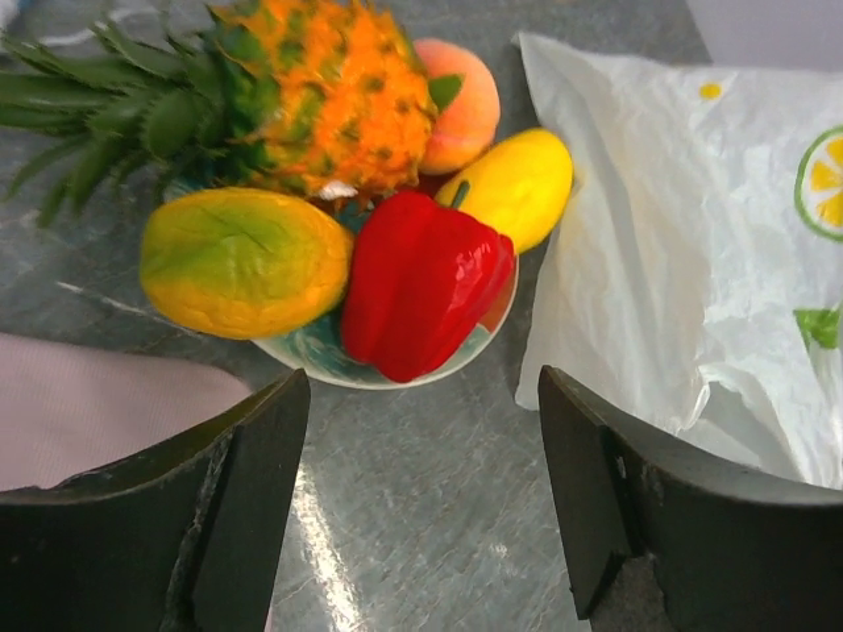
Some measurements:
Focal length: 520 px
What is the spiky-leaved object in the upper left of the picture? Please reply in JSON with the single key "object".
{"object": "pineapple"}
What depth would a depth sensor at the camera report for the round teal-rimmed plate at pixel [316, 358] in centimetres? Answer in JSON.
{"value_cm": 25.7}
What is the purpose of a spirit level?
A spirit level is used to check whether a surface is perfectly horizontal or vertical.
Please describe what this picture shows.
A dish of colourful fruit and vegetables sits on a grey surface beside a white plastic bag and a pink cloth-like item, with two dark gripper fingers in the foreground.
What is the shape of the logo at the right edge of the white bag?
Round, like a citrus slice
